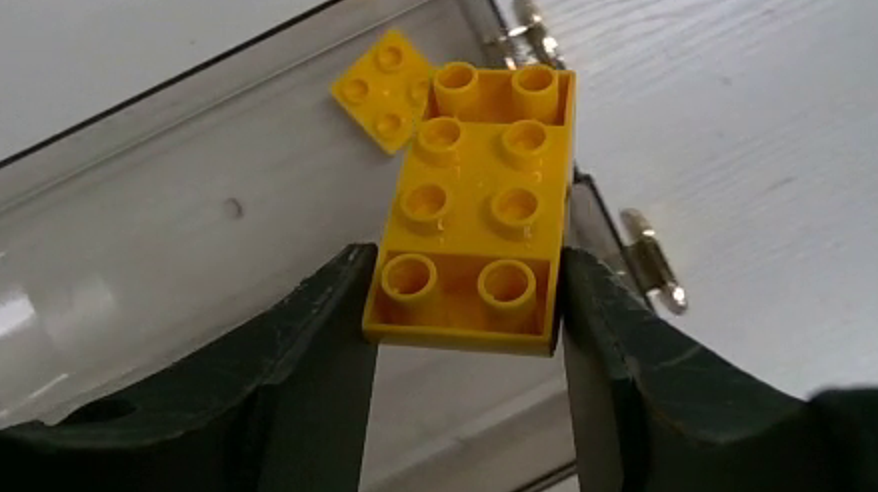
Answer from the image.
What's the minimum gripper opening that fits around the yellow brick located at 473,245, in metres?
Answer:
0.030 m
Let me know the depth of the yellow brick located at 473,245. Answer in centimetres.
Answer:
13.6 cm
